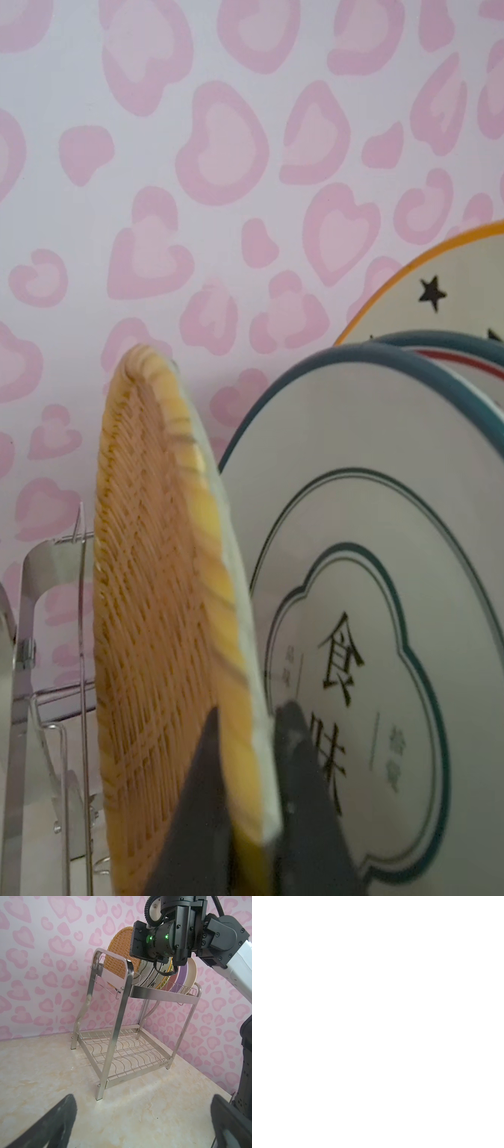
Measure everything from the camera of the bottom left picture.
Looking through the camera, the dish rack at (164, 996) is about 43.7 centimetres away.
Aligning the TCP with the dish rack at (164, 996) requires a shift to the right.
